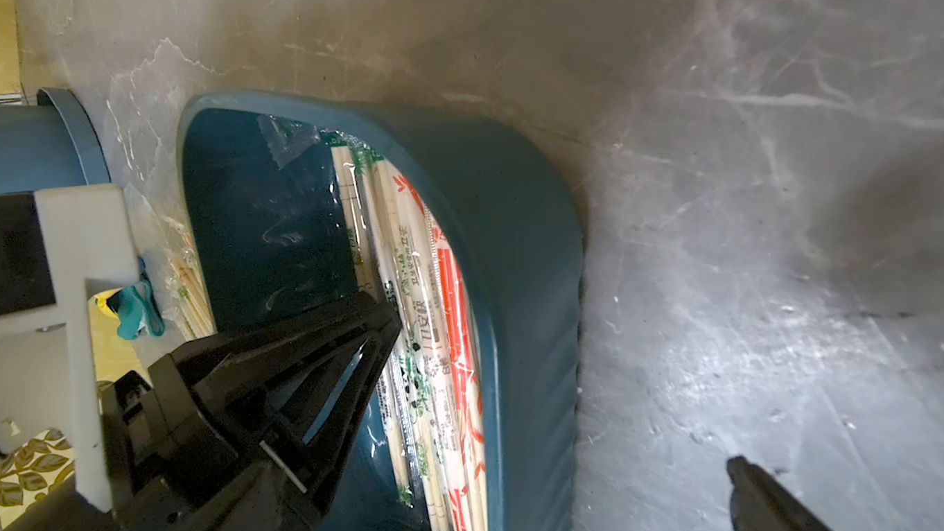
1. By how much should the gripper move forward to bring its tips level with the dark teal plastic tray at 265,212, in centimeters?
Roughly 13.4 centimeters.
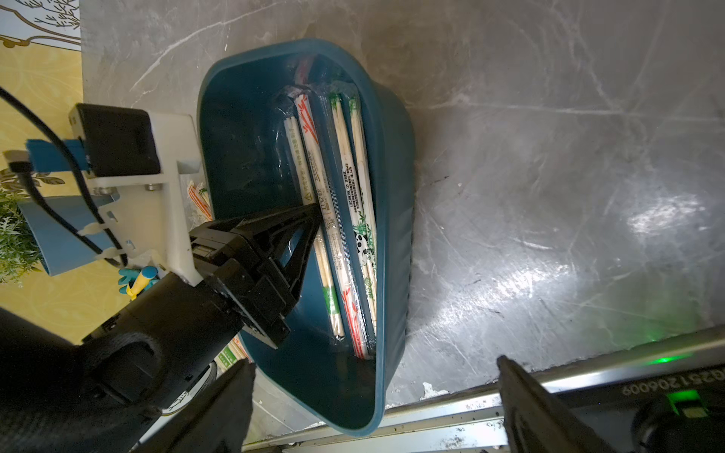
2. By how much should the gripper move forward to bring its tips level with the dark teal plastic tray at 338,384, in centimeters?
Roughly 8.3 centimeters.
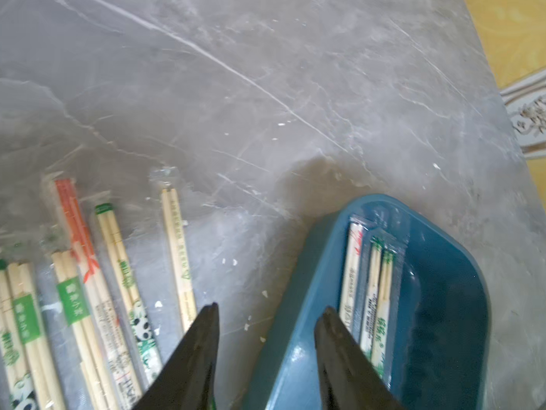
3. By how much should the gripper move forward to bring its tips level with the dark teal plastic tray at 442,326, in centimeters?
Roughly 9.0 centimeters.
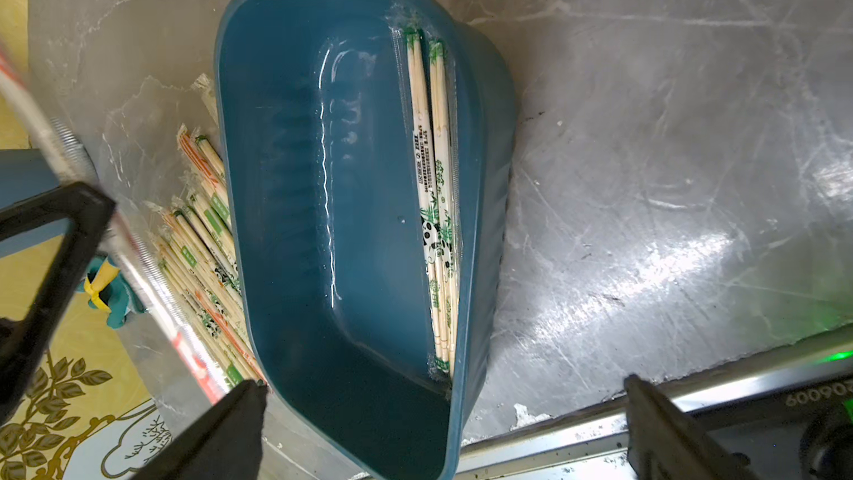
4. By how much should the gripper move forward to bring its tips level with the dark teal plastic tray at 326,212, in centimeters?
Roughly 17.1 centimeters.
